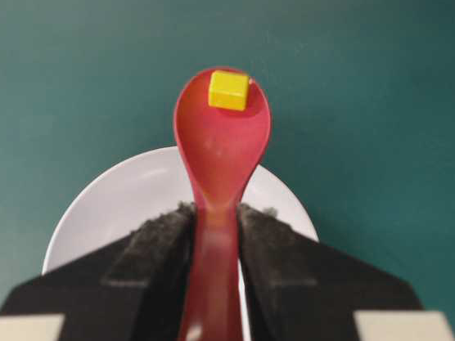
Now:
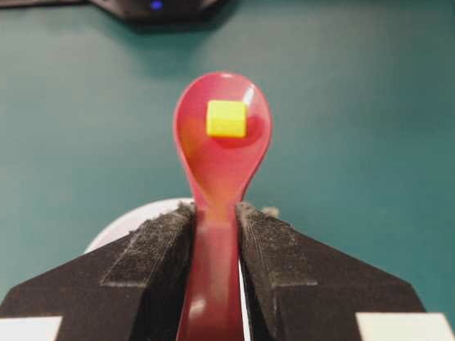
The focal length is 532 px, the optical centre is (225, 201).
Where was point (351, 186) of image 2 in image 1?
[401, 107]
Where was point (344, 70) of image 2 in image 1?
out of view
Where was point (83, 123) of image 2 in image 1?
[60, 27]
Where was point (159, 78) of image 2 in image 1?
out of view
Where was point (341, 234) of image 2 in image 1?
[387, 173]
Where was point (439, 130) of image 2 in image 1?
out of view
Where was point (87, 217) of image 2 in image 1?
[70, 154]
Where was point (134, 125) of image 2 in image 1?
[124, 28]
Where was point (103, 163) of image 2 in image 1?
[87, 82]
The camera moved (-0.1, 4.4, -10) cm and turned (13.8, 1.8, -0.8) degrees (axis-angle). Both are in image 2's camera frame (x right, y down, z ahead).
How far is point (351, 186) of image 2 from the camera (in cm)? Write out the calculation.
In image 1: (401, 107)
Lens distortion: small
Without the rotation = (401, 107) rotated by (-13.8, -1.8, 0.8) degrees = (381, 239)
Disparity in y = 239 - 186 = 53 px
Pixels from centre = 239 - 201 = 38 px
Depth = (focal length * move down - pixels from centre * move ahead) / disparity = (532 * 4.4 - 38 * (-10)) / 53 = (2340.8 - (-380)) / 53 = 2720.8 / 53 = 51.3 cm
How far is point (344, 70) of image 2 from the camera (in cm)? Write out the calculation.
In image 1: out of view, so can't triangulate
Depth: about 59.8 cm
